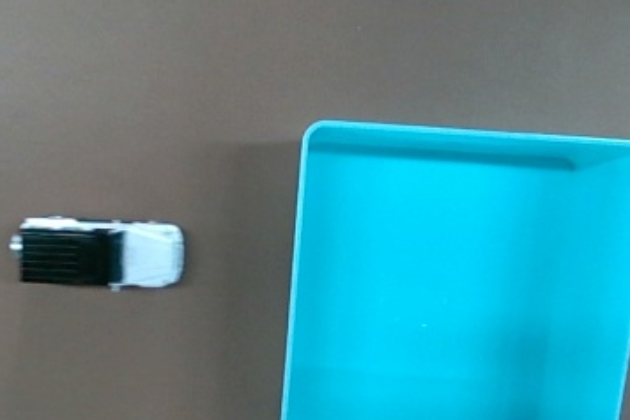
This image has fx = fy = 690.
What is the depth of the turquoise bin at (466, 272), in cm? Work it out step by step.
Actual size ≈ 25.3 cm
Opposite edges: (288, 336), (627, 363)
Size in the image = √((627 − 288)² + (363 − 336)²) = 340 px
Depth = focal length × actual size / size in the image = 690 × 25.3 / 340 = 51.3 cm
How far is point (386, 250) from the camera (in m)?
0.567
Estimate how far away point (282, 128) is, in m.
0.552
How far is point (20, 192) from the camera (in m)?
0.565
